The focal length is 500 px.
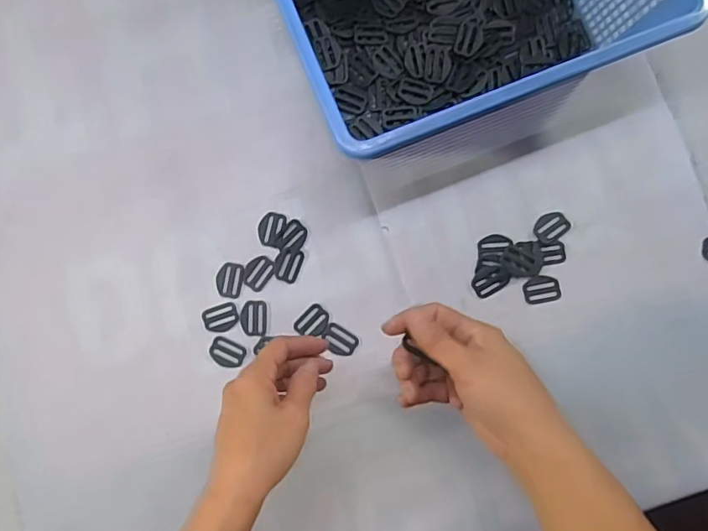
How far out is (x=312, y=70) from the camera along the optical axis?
38.3cm

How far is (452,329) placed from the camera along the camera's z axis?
1.153ft

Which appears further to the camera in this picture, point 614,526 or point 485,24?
point 485,24

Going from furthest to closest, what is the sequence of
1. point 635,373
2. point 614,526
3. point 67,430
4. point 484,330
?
point 635,373 > point 67,430 > point 484,330 > point 614,526

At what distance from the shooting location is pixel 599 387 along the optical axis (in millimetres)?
472

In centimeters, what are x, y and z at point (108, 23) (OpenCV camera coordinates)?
(-24.0, -23.5, 47.3)

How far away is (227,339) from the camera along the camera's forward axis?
1.466 feet

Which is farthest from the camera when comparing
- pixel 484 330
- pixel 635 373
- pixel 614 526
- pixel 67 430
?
pixel 635 373

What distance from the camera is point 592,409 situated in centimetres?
46.7

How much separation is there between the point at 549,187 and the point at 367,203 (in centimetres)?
17.0

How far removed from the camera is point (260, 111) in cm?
47.8

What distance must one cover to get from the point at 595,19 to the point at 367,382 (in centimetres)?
39.0

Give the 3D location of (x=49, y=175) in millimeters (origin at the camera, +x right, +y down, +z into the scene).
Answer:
(-292, -86, 453)

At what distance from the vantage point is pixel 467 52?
480 millimetres

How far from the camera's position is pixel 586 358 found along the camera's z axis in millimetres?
475

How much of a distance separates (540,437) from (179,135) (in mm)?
394

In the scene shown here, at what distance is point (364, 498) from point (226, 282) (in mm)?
231

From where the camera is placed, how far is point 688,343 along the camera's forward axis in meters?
0.487

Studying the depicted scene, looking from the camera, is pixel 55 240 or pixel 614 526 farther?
pixel 55 240

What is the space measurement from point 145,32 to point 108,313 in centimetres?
27.5

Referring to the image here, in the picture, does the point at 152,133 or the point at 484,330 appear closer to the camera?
the point at 484,330

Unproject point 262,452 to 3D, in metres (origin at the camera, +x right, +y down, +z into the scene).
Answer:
(-0.056, 0.113, 0.294)

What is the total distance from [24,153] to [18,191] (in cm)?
3.7
